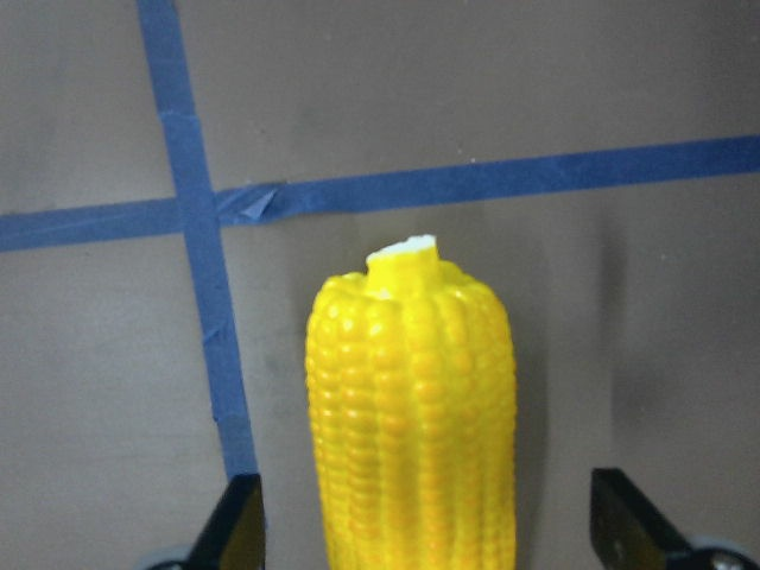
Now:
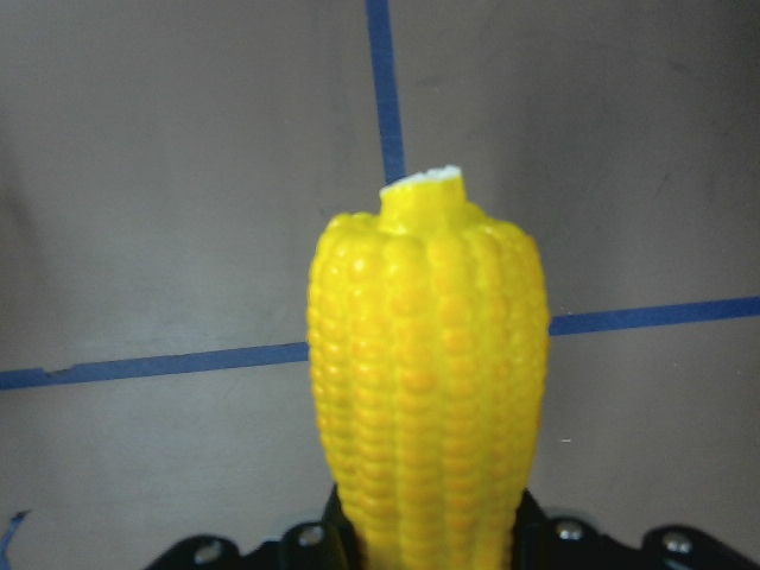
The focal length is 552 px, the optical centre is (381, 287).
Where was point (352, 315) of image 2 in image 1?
moved
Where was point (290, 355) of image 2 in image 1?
out of view
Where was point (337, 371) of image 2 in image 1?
moved
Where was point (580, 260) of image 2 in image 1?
[490, 57]
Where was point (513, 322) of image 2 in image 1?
moved
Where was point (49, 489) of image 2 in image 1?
out of view
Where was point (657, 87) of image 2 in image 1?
out of view
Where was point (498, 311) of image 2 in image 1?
moved
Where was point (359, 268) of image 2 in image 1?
moved
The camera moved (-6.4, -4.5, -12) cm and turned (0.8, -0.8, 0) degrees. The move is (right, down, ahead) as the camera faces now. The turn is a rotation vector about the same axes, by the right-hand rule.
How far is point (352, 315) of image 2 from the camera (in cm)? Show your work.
Match in image 1: it moved, so can't triangulate
Depth ≈ 10.6 cm
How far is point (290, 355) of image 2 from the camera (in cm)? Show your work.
Match in image 1: out of view, so can't triangulate
Depth ≈ 27.6 cm
